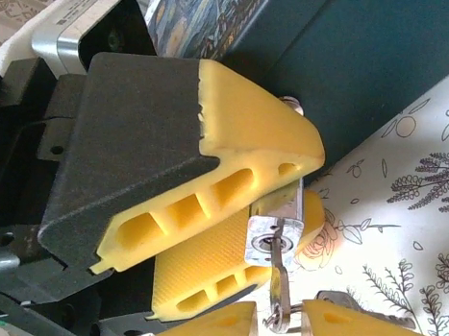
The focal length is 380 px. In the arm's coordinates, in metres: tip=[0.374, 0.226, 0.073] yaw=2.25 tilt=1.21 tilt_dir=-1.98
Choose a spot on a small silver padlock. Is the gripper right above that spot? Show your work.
Small silver padlock: at (270, 237)
Spot straight below the gripper: (292, 319)
Gap right in the picture ≈ -0.004 m
Gap up in the picture ≈ 0.022 m
Picture right, in the arm's axes = (cos(yaw), sin(yaw)) = (cos(2.25), sin(2.25)) = (-0.628, 0.778)
Picture up, in the arm's axes = (-sin(yaw), cos(yaw)) = (-0.778, -0.628)
Move = gap right × picture right + gap up × picture up = -0.004 × (-0.628, 0.778) + 0.022 × (-0.778, -0.628) = (-0.015, -0.017) m
Goal = tip + move = (0.374, 0.226) + (-0.015, -0.017) = (0.359, 0.209) m
Distance to move = √((-0.015)² + (-0.017)²) = 0.023 m
Lined up (within 0.02 m)? 0.023 ≥ 0.02, so no
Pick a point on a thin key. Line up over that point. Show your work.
Thin key: at (280, 282)
Spot straight below the gripper: (292, 319)
Gap right in the picture ≈ -0.004 m
Gap up in the picture ≈ 0.011 m
Picture right, in the arm's axes = (cos(yaw), sin(yaw)) = (cos(2.25), sin(2.25)) = (-0.628, 0.778)
Picture up, in the arm's axes = (-sin(yaw), cos(yaw)) = (-0.778, -0.628)
Move = gap right × picture right + gap up × picture up = -0.004 × (-0.628, 0.778) + 0.011 × (-0.778, -0.628) = (-0.006, -0.010) m
Goal = tip + move = (0.374, 0.226) + (-0.006, -0.010) = (0.368, 0.216) m
Distance to move = √((-0.006)² + (-0.010)²) = 0.012 m
Lined up before the move (within 0.02 m)? 0.012 < 0.02, so yes
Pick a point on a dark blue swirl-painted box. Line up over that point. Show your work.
Dark blue swirl-painted box: at (397, 31)
Spot straight below the gripper: (292, 319)
Gap right in the picture ≈ 0.040 m
Gap up in the picture ≈ 0.080 m
Picture right, in the arm's axes = (cos(yaw), sin(yaw)) = (cos(2.25), sin(2.25)) = (-0.628, 0.778)
Picture up, in the arm's axes = (-sin(yaw), cos(yaw)) = (-0.778, -0.628)
Move = gap right × picture right + gap up × picture up = 0.040 × (-0.628, 0.778) + 0.080 × (-0.778, -0.628) = (-0.087, -0.019) m
Goal = tip + move = (0.374, 0.226) + (-0.087, -0.019) = (0.287, 0.207) m
Distance to move = √((-0.087)² + (-0.019)²) = 0.089 m
Lined up before the move (within 0.02 m)? 0.089 ≥ 0.02, so no
